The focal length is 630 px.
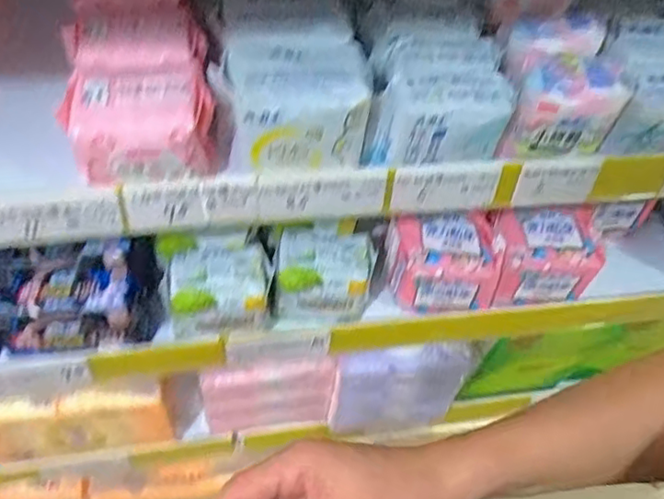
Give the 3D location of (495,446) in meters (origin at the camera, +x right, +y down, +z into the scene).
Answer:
(0.086, 0.104, 0.333)

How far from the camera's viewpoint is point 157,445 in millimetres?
870

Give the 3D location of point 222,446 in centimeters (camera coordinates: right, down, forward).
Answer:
(-15.8, 28.2, 90.7)

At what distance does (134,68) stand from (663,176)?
0.434m

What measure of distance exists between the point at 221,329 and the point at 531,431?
1.233 ft

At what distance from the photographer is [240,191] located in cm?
46.3

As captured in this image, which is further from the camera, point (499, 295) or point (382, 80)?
point (499, 295)

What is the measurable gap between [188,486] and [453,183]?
2.373 feet

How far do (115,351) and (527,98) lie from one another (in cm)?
45.3

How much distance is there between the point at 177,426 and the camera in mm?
861

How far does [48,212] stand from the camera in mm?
439

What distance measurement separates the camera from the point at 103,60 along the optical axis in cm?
44.8

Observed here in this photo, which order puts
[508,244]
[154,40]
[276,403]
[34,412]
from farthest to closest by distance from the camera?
[276,403]
[34,412]
[508,244]
[154,40]

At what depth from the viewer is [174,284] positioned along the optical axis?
61.1cm

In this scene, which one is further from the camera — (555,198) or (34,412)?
(34,412)

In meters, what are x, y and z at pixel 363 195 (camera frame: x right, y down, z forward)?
(0.024, -0.041, 0.483)

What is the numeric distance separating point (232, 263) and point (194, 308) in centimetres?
5.8

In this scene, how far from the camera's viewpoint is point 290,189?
0.469 meters

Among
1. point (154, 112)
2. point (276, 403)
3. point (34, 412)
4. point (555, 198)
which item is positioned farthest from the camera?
point (276, 403)

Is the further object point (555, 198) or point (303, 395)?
point (303, 395)

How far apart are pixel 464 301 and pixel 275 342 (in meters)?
0.212

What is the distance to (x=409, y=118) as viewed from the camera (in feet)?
1.492

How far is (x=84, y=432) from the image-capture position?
0.802 meters
